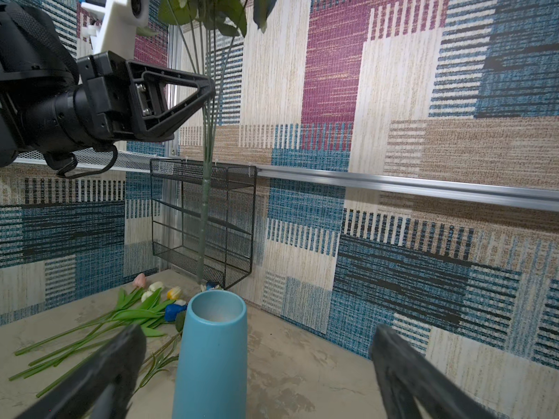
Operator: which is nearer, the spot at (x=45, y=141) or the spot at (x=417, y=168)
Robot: spot at (x=45, y=141)
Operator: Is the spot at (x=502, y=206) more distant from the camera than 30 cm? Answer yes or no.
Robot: Yes
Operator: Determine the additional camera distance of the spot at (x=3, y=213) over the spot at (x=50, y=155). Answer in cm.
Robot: 26.6
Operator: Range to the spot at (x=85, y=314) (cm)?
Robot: 54.9
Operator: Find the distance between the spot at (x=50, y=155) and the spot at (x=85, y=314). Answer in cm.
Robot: 50.0
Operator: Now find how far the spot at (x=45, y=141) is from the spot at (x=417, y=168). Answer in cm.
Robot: 60.8
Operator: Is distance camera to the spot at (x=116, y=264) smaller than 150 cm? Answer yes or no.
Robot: Yes
